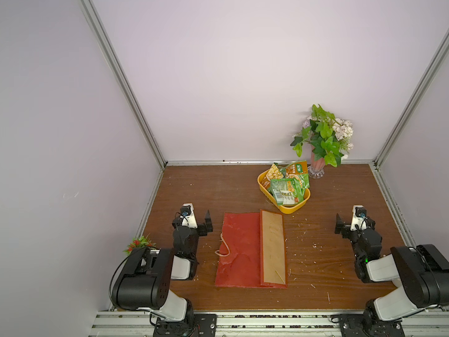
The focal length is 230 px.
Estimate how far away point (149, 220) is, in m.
1.031
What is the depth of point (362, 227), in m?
0.796
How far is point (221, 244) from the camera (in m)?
0.911
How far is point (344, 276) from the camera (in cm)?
85.3
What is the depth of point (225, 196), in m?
1.113
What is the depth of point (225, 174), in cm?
119.1
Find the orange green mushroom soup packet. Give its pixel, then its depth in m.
(298, 170), 1.053 m
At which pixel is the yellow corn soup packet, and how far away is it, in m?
(274, 172), 1.080 m
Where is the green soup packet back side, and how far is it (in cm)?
(286, 192), 103.0 cm
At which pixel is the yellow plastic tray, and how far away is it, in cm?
(287, 210), 99.6 cm
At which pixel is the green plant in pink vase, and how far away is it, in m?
(328, 136), 0.903 m
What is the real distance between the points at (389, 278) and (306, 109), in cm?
72.0
